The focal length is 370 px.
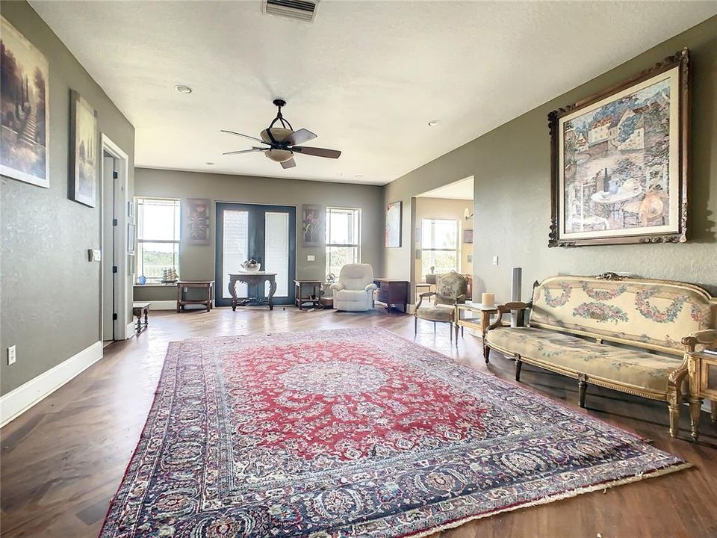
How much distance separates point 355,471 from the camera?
71.4 inches

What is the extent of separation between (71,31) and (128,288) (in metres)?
3.02

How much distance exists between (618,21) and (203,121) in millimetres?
4573

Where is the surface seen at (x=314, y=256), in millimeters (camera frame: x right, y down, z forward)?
(-1051, -292, 8727)

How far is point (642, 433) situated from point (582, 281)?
62.2 inches

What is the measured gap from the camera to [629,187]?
325cm

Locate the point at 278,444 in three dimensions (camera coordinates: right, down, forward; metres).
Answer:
(-0.45, 0.99, 2.08)

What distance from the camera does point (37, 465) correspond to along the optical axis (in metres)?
1.86

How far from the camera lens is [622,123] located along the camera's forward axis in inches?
130

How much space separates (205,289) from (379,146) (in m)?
4.74

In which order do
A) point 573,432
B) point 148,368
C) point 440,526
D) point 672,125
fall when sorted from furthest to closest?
point 148,368 > point 672,125 > point 573,432 > point 440,526

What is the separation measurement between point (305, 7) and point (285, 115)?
7.17 ft

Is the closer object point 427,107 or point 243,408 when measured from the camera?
point 243,408

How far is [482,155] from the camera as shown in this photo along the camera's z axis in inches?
211

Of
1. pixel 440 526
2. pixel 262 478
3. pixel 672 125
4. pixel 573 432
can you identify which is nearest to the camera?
pixel 440 526

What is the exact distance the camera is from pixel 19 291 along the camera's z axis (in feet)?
8.36

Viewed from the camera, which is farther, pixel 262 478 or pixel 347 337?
pixel 347 337

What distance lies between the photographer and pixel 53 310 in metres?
2.99

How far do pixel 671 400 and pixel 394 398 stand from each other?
1.72 metres

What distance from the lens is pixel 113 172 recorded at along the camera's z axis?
15.4ft

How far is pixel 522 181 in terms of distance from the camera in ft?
15.0

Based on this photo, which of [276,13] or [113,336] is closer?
[276,13]

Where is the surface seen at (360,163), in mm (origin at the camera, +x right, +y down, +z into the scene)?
(36, -2016, 7035)
